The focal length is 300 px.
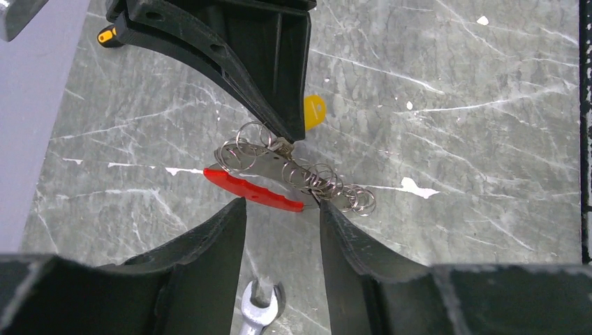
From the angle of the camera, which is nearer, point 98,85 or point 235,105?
point 235,105

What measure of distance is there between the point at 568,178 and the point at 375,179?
0.500 ft

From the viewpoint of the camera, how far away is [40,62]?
1.617 feet

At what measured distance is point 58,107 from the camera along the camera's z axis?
0.518 meters

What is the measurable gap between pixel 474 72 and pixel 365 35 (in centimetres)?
11.9

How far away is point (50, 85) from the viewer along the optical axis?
1.668ft

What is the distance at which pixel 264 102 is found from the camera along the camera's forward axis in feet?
0.603

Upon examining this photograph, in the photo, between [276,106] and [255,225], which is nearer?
[276,106]

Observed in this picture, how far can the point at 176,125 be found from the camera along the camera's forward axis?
16.13 inches

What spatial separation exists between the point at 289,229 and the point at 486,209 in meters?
0.184

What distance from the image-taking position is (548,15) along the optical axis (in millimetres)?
271

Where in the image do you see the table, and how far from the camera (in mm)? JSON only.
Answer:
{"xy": [475, 231], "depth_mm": 257}

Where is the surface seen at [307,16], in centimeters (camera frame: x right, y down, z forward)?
(0.8, -9.4, 18.5)

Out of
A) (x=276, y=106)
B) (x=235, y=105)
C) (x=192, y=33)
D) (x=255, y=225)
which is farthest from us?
(x=235, y=105)

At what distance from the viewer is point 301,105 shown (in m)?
0.202

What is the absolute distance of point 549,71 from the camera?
26.1 centimetres

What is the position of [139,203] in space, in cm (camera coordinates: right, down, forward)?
(-20.9, 4.6, 40.4)

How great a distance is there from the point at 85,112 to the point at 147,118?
144mm
